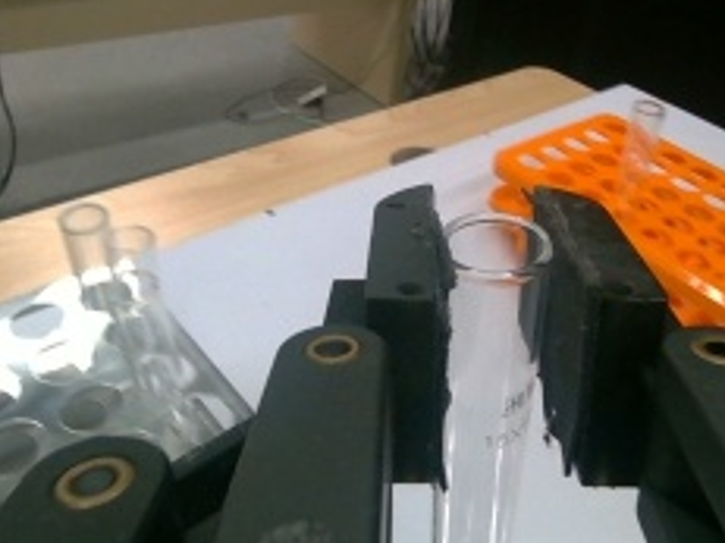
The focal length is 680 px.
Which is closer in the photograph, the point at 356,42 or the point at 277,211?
the point at 277,211

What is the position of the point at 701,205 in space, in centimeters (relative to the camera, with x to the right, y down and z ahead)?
(19.7, -3.8, 38.0)

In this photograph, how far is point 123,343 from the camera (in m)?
0.24

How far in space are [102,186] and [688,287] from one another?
153.3 cm

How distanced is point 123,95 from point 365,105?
2.296ft

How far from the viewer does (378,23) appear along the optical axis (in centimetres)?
192.3

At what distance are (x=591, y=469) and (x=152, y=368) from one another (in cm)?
17.5

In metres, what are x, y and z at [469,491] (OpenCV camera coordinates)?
(0.016, 0.033, 0.103)

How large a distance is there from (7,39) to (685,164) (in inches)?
54.31

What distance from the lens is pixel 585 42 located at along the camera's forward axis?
137.3 centimetres

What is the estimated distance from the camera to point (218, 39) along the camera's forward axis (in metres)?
2.39

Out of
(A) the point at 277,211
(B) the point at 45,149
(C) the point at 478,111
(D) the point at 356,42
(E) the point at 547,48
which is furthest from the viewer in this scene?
(D) the point at 356,42

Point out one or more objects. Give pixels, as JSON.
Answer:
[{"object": "clear tube", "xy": [481, 378]}]

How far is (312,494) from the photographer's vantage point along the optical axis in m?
0.06

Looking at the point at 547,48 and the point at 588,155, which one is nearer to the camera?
the point at 588,155

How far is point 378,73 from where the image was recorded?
200.5cm

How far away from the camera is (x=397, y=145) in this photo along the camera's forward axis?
54.6cm

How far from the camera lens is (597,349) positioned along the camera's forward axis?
7.9cm
